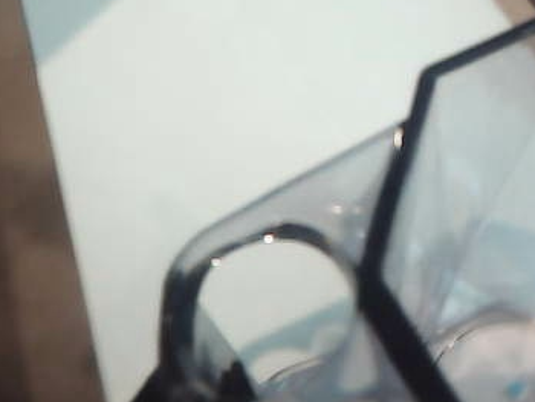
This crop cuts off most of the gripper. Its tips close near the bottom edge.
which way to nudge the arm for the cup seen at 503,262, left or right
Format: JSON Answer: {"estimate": "right"}
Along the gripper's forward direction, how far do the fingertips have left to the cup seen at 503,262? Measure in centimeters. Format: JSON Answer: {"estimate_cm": 7.9}
